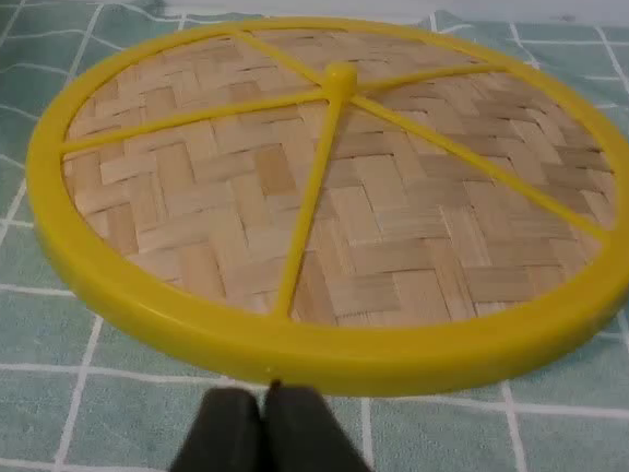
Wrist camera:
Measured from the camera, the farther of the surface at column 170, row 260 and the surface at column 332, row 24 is the surface at column 332, row 24.
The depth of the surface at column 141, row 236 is 14 inches.
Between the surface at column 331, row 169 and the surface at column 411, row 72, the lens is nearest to the surface at column 331, row 169.
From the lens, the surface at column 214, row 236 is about 14 inches away.
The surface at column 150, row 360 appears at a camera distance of 13 inches.
